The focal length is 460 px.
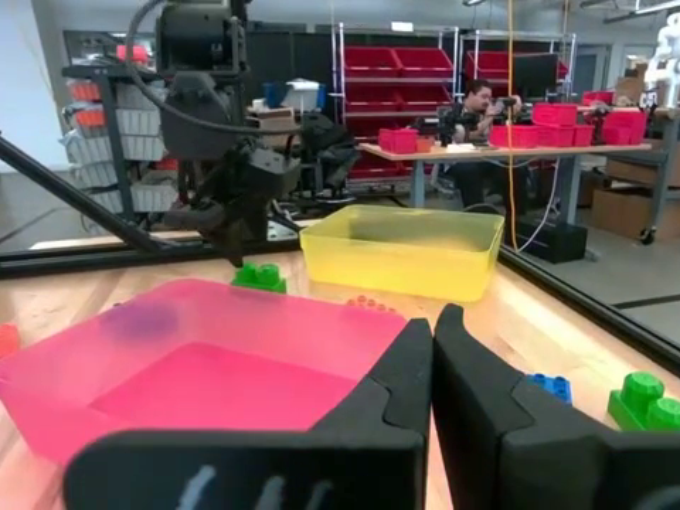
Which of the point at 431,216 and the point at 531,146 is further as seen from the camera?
the point at 531,146

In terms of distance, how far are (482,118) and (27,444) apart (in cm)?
299.7

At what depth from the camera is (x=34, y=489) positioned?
0.31 metres

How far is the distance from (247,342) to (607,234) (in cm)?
379.6

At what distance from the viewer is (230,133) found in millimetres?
427

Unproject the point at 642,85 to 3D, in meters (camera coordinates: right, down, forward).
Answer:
(1.980, -1.110, 2.803)

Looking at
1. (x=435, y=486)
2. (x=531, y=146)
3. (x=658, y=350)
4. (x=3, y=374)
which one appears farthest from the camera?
(x=531, y=146)

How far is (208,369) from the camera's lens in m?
0.44

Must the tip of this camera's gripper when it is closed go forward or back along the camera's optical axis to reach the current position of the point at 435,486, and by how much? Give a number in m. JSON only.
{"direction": "forward", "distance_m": 0.183}

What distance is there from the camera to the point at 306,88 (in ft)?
12.84

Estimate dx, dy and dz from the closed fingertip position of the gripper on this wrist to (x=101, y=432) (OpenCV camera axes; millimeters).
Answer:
(-163, 87, 177)

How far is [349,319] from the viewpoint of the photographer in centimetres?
39.7

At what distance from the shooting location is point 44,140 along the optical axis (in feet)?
14.12

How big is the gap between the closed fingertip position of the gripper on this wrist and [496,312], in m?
0.44

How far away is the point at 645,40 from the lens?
4.46 meters

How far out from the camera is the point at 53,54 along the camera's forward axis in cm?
421.4

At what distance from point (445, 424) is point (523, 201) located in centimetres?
378.0

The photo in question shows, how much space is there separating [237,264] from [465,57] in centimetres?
459.5

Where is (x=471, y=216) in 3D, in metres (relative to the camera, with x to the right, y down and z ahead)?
(0.201, -0.059, 0.684)

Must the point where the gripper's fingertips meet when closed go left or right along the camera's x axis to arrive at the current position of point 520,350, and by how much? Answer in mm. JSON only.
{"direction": "right", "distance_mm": 158}

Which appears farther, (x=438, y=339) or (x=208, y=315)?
(x=208, y=315)

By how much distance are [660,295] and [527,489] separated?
3.02m

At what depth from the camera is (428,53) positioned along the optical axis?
4.23m

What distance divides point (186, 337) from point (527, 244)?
120.32 inches

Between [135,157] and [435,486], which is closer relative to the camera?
[435,486]

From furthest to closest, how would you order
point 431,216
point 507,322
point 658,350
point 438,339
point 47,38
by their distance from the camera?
point 47,38
point 431,216
point 507,322
point 658,350
point 438,339

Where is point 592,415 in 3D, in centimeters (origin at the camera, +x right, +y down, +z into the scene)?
(19.9, 12.7, 34.0)
